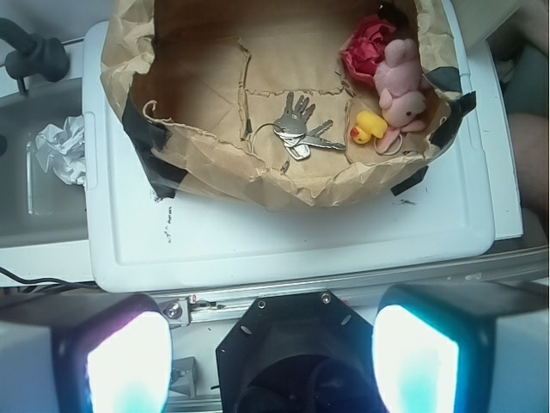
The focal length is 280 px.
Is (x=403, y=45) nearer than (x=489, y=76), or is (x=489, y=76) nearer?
(x=403, y=45)

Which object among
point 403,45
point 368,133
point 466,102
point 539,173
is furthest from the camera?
point 539,173

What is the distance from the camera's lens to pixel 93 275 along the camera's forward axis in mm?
282

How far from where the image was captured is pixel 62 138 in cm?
32.2

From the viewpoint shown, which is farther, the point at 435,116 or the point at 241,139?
the point at 241,139

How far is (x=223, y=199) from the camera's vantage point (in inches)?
11.06

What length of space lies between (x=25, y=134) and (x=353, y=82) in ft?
1.29

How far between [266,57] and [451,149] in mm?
214

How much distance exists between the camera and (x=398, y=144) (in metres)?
0.27

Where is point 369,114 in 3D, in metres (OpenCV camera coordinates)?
(0.101, -0.090, 0.261)

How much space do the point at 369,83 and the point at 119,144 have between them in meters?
0.27

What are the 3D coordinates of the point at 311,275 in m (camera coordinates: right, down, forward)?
(0.049, 0.063, 0.276)

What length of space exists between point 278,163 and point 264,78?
9.0 cm

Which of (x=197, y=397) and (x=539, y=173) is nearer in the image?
(x=197, y=397)

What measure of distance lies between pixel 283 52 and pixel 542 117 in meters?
0.39

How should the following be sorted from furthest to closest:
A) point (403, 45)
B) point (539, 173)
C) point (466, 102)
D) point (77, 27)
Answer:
point (539, 173)
point (77, 27)
point (403, 45)
point (466, 102)

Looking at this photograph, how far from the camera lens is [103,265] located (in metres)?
0.28

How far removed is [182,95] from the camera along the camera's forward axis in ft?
0.95

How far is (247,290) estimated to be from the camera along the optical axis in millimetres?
275

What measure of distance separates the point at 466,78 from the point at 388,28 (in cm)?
12.3

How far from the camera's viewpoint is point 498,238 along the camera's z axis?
0.911 ft

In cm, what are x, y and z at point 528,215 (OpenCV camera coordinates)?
(29.5, 0.5, 28.5)

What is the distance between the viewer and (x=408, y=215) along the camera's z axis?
0.912 feet
